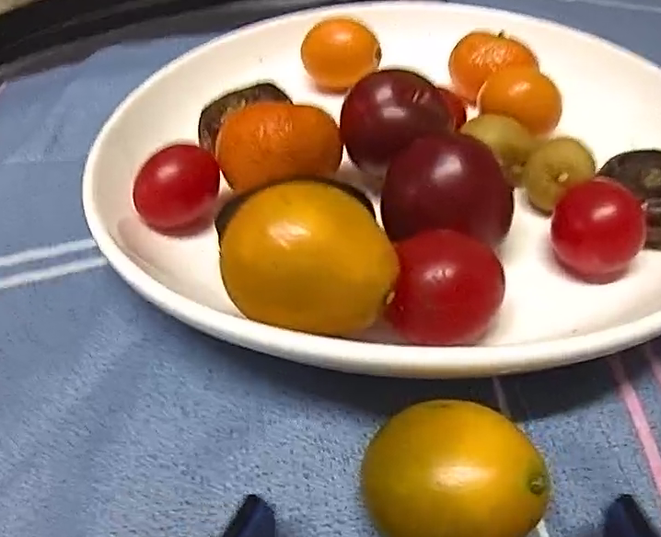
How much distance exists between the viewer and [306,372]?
0.161 m

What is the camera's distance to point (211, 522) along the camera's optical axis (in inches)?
5.13

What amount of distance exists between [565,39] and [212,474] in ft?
0.888

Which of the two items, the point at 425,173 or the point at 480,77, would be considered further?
the point at 480,77

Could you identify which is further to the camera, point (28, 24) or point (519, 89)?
point (28, 24)

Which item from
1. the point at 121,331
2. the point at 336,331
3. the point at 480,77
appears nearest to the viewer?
the point at 336,331

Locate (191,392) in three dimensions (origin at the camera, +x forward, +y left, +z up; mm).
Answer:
(160, 41, -35)

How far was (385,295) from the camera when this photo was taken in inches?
4.98

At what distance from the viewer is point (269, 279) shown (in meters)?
0.122

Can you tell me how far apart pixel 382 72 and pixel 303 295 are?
4.00 inches

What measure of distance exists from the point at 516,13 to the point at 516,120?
0.239 m

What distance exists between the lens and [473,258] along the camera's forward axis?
139 mm

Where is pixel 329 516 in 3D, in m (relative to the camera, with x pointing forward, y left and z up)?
(0.129, 0.002, -0.060)

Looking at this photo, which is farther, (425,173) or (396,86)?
(396,86)

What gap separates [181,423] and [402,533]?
77 mm

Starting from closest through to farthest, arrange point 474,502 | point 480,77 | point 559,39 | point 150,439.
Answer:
point 474,502 < point 150,439 < point 480,77 < point 559,39

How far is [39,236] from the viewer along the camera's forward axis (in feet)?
0.747

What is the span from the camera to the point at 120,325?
0.599ft

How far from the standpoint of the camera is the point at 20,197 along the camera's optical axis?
0.253 meters

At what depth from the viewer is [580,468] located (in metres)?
0.130

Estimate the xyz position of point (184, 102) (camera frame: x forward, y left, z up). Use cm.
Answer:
(25.5, 7.0, 7.9)

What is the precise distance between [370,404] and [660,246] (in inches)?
4.49
